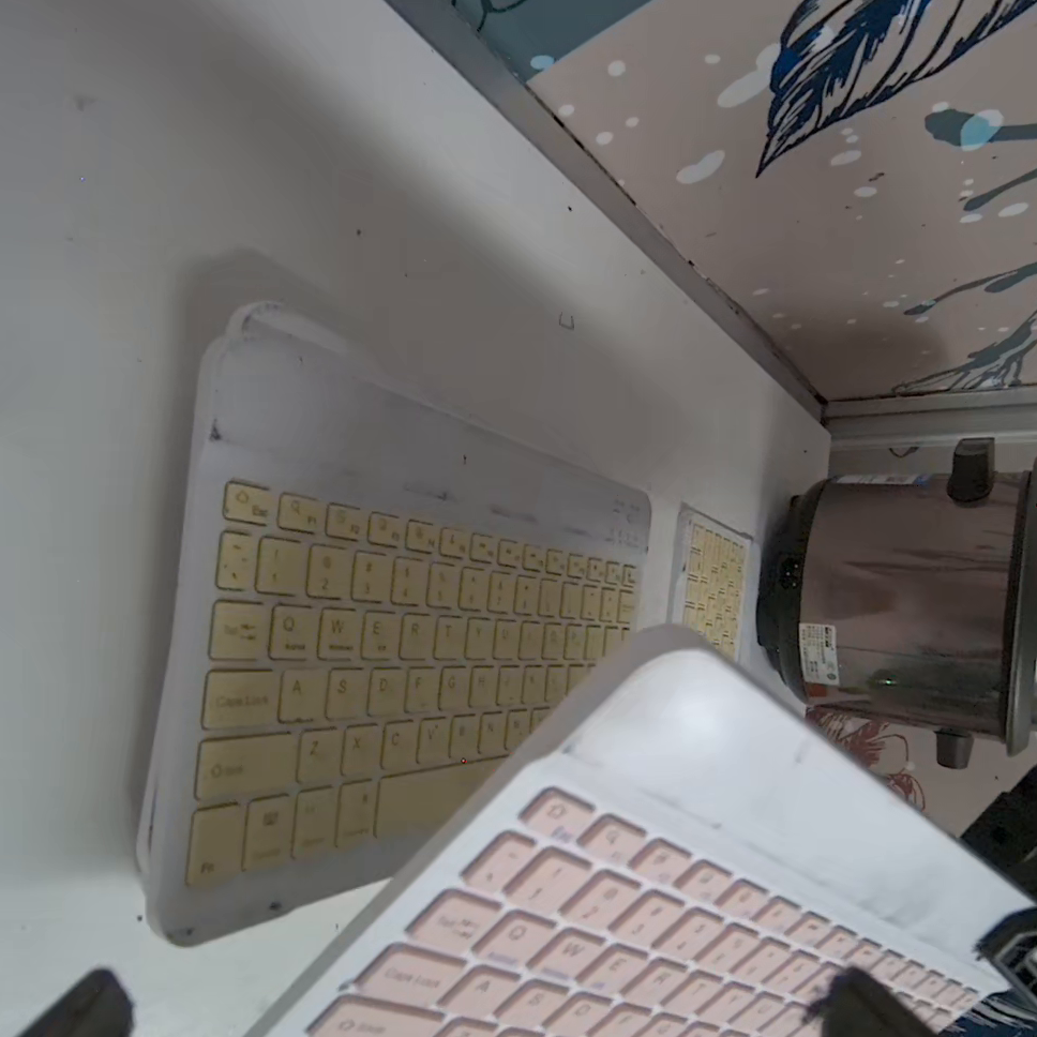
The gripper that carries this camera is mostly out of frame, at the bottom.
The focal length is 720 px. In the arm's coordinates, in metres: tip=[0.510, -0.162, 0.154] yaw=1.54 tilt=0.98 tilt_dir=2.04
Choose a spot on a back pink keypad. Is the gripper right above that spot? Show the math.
Back pink keypad: pixel (600, 983)
Going straight down, the gripper lands at: (39, 794)
Offset right in the picture ≈ 0.070 m
Offset up in the picture ≈ -0.036 m
Picture right, in the arm's axes = (cos(yaw), sin(yaw)) = (cos(1.54), sin(1.54)) = (0.031, 1.000)
Picture up, in the arm's axes = (-sin(yaw), cos(yaw)) = (-1.000, 0.031)
Move = offset right × picture right + offset up × picture up = 0.070 × (0.031, 1.000) + (-0.036) × (-1.000, 0.031) = (0.038, 0.069) m
New position = tip + move = (0.510, -0.162) + (0.038, 0.069) = (0.548, -0.093) m
Distance to move = √(0.038² + 0.069²) = 0.079 m
Lined up (within 0.02 m)? 0.079 ≥ 0.02, so no
